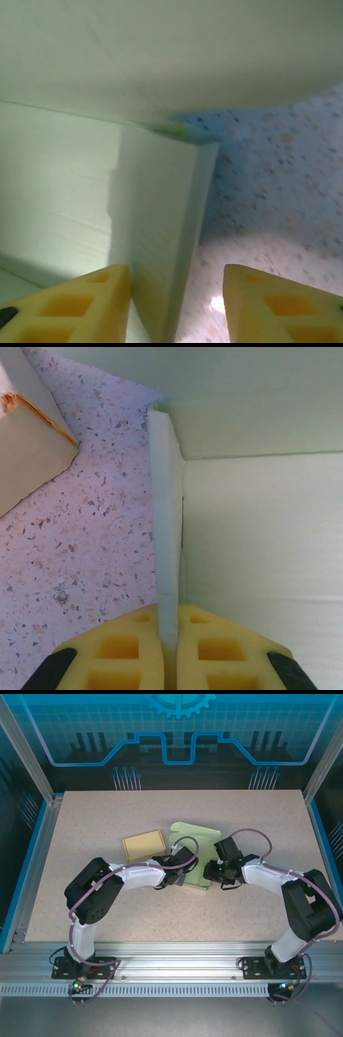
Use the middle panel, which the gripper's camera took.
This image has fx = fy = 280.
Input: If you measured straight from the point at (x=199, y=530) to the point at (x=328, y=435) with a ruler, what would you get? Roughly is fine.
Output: ~6 cm
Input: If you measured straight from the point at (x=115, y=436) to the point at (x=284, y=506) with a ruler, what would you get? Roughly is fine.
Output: ~8 cm
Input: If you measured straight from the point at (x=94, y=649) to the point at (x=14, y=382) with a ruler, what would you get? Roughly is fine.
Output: ~8 cm
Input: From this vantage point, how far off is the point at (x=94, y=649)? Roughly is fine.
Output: ~6 cm
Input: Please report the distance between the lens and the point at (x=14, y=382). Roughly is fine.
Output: ~9 cm
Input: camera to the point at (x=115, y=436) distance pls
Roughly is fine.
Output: ~12 cm
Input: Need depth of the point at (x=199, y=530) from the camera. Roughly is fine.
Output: ~11 cm
